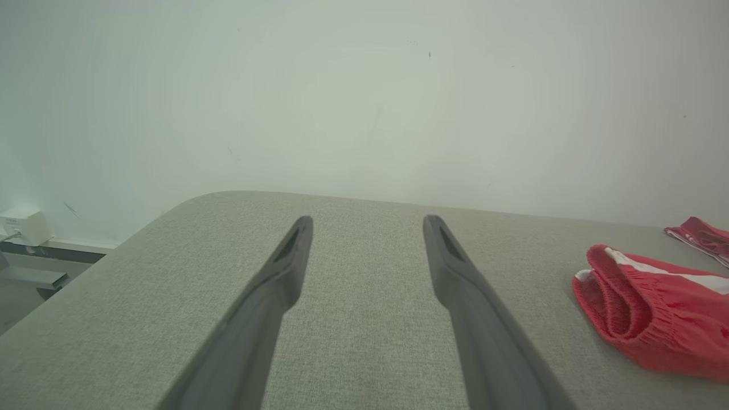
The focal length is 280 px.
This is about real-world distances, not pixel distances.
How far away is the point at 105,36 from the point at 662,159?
121.3cm

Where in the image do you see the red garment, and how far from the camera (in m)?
[648, 324], 0.201 m

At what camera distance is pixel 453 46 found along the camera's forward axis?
508 millimetres

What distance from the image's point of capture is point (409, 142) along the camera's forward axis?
59.0cm

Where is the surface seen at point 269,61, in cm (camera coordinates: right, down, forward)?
(-18.8, -30.4, 53.2)

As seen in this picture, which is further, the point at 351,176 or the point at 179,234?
the point at 351,176

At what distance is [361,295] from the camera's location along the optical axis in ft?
0.879

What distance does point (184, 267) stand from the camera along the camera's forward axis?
293 mm

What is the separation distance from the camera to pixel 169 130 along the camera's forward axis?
596 mm

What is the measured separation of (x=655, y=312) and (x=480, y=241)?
18.3cm

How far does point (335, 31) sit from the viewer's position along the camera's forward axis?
0.506 meters

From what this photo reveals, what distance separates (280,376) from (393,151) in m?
0.493

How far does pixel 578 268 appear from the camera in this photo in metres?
0.330

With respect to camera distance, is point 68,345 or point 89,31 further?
point 89,31

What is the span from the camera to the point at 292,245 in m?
0.091

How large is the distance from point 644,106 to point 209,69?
0.892 metres

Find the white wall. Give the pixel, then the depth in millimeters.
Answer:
(342,103), 561 millimeters

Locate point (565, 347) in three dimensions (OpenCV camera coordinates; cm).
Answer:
(17.2, 11.3, 23.1)

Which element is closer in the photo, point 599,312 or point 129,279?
point 599,312
